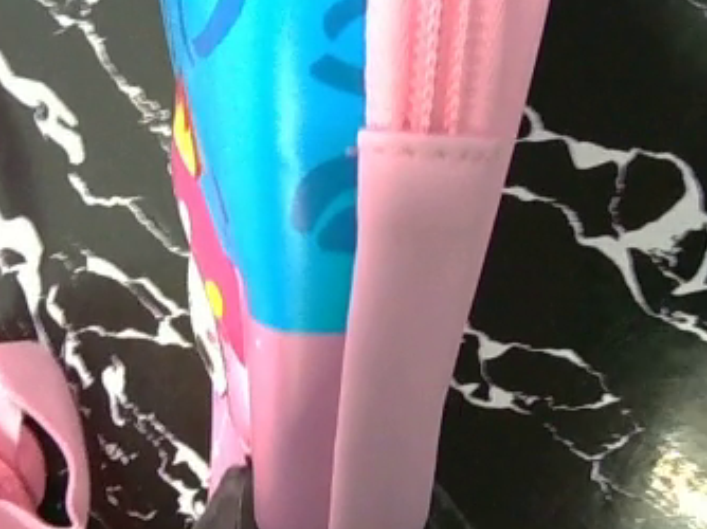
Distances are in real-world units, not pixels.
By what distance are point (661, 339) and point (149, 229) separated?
0.148 meters

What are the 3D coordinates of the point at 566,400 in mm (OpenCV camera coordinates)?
(49, 32, 191)

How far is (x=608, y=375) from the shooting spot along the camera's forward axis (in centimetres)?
18.4

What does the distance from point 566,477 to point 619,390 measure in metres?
0.028

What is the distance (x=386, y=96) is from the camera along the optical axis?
8.6cm

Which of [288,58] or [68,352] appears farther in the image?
[68,352]

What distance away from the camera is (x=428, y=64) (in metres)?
0.085

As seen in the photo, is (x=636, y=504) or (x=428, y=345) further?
(x=636, y=504)

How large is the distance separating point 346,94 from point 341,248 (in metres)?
0.017

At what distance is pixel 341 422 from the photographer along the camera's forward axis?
0.096 meters

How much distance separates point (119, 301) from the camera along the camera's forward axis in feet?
0.865

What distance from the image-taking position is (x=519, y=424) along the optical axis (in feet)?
0.655

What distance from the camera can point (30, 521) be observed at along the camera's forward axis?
0.918 feet

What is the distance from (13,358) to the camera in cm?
27.6

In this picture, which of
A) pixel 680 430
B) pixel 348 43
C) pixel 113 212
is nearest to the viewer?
pixel 348 43

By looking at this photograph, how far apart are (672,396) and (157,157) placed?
151 millimetres

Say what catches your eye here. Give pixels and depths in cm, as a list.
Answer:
- case (341, 155): 8.8 cm

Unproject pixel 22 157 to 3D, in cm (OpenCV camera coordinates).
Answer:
(-10.8, -3.5, 26.9)
